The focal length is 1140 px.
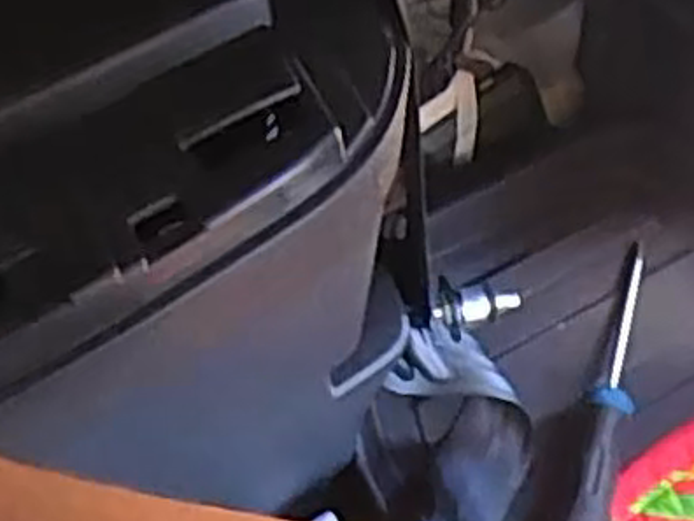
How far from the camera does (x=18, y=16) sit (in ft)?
1.062

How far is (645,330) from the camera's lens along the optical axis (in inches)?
26.11

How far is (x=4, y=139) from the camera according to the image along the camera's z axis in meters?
0.294

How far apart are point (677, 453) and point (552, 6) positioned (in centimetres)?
31.6

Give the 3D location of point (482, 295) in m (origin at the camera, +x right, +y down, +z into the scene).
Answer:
(0.068, 0.018, 0.578)

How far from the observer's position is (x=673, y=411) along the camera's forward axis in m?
0.651

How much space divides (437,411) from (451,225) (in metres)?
0.113

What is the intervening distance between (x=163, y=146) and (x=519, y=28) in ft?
1.747

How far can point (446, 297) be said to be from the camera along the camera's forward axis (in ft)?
1.892

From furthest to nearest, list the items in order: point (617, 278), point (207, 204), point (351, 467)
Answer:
point (617, 278), point (351, 467), point (207, 204)

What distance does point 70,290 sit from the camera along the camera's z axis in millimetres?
283

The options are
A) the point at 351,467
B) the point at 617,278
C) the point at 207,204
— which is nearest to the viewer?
the point at 207,204

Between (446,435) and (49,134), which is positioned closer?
(49,134)

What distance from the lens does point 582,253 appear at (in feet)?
2.251

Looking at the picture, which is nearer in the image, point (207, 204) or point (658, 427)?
point (207, 204)

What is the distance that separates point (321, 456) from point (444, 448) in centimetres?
10.5

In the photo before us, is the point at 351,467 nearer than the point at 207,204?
No

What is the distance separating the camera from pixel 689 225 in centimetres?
68.3

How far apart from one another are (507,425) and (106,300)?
367 mm

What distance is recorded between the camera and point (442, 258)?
68.1cm

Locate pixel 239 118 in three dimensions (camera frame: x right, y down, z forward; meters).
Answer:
(-0.029, -0.038, 0.303)

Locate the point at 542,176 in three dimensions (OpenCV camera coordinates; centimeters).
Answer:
(11.6, -5.0, 68.0)

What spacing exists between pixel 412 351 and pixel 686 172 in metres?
0.244
